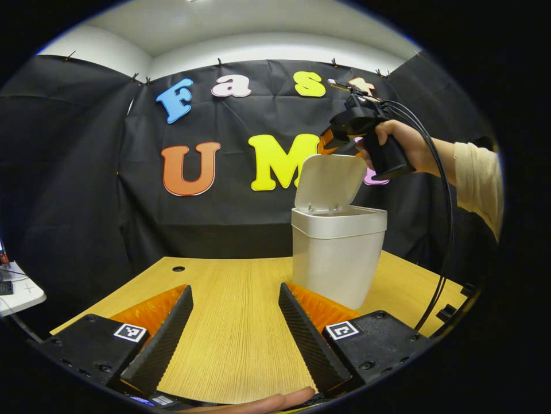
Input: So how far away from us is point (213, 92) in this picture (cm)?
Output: Around 76.2 cm
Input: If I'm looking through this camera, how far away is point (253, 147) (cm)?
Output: Around 79.1 cm
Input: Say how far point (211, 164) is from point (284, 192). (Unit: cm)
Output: Around 35.6 cm
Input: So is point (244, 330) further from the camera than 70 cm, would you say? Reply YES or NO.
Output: NO
